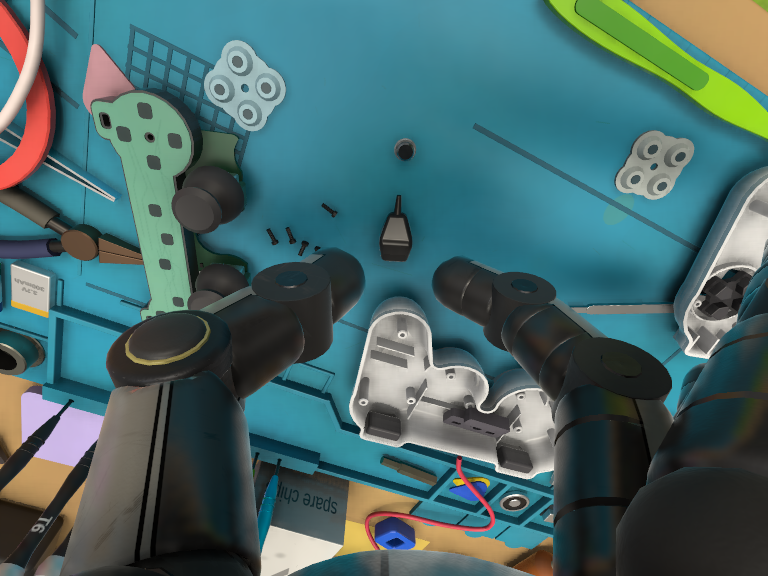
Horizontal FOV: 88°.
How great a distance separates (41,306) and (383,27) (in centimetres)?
21.5

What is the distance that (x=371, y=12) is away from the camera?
0.14 metres

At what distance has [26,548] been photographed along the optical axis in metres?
0.18

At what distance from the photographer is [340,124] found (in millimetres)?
161

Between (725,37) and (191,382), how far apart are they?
0.702 ft

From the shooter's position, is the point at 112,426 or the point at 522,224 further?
the point at 522,224

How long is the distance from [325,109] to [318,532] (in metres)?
0.25

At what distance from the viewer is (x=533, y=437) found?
0.859ft

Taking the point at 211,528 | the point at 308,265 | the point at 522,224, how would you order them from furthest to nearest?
the point at 522,224 → the point at 308,265 → the point at 211,528

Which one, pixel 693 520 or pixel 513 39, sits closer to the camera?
pixel 693 520

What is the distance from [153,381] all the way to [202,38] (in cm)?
12.8

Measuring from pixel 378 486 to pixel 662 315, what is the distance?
21.3 centimetres

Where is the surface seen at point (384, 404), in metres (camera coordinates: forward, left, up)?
(0.246, 0.000, -0.073)

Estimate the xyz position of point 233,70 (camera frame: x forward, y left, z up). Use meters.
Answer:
(0.148, 0.056, 0.082)

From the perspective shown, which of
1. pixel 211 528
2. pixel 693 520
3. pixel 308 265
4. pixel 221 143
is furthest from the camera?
pixel 221 143

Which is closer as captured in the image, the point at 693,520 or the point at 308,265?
the point at 693,520

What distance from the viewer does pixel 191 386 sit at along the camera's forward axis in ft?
0.29

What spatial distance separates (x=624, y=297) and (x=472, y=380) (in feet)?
0.30

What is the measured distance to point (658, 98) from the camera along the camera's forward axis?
0.510ft

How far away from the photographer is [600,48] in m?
0.15

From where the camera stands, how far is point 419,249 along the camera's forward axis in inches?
7.52

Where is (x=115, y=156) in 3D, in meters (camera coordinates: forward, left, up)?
(0.169, 0.115, 0.056)

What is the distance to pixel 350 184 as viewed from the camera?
17.5 centimetres
